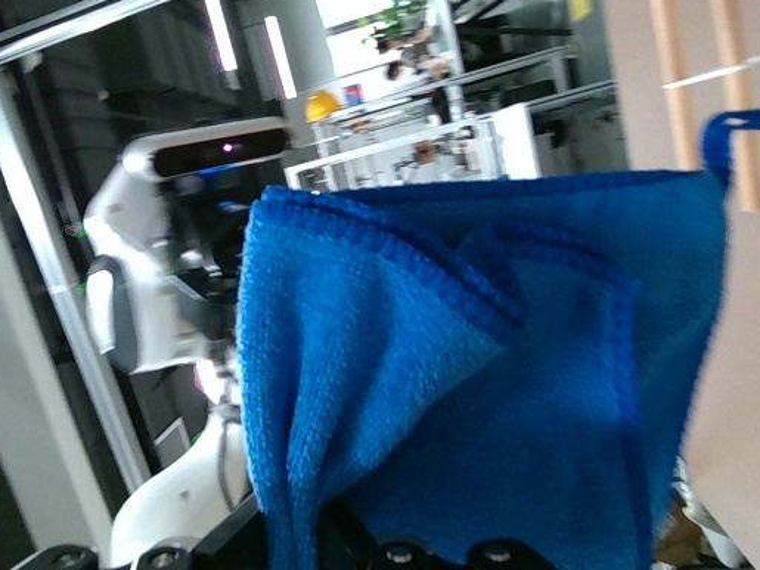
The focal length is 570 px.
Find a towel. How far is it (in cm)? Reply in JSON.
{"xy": [481, 418], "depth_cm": 13.5}
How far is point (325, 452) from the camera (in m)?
0.12
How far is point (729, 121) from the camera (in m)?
0.18
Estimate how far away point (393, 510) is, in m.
0.14
